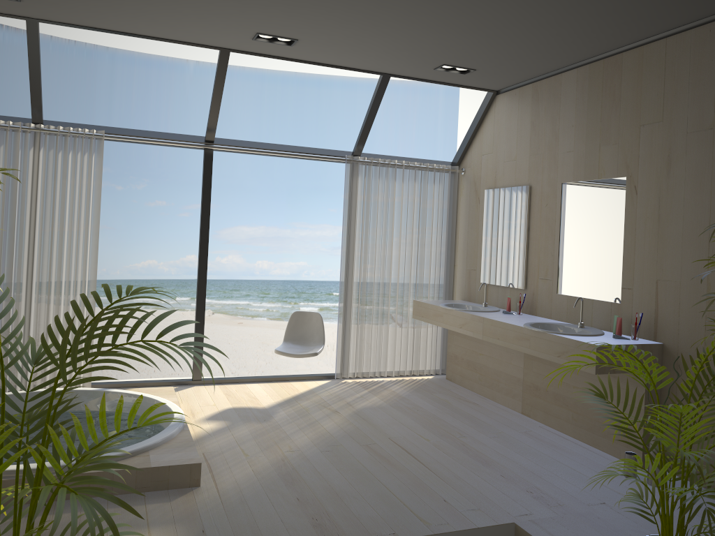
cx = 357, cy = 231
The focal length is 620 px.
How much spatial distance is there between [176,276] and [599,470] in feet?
42.3

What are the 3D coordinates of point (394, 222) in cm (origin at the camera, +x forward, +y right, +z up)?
(595, 35, 8)

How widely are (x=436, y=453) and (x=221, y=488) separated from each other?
4.59 ft

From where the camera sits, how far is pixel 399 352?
5934mm

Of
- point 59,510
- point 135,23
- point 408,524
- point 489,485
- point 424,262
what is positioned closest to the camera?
point 59,510

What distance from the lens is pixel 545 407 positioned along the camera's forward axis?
467 cm

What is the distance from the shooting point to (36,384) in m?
4.80

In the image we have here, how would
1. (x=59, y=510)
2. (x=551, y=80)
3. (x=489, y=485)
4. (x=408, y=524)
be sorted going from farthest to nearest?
(x=551, y=80) > (x=489, y=485) > (x=408, y=524) > (x=59, y=510)

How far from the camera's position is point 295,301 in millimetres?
15926

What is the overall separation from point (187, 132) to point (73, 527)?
14704 mm

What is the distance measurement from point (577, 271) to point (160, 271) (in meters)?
12.3

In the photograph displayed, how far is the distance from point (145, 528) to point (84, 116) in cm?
1330

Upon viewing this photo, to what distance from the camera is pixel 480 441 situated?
13.8ft

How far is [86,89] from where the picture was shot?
562 inches

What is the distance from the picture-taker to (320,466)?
11.8 ft

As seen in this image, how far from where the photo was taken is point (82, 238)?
4943 millimetres

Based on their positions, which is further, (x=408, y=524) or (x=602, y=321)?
(x=602, y=321)

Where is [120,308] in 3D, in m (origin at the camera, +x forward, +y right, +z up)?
(1.81, -0.70, -0.23)

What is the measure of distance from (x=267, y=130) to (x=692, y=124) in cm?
1295

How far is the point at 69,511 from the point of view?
288cm

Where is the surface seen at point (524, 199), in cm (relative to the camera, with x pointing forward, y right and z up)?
(521, 140, 26)

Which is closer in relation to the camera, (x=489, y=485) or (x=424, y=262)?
(x=489, y=485)

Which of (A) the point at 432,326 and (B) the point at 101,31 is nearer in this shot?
(B) the point at 101,31
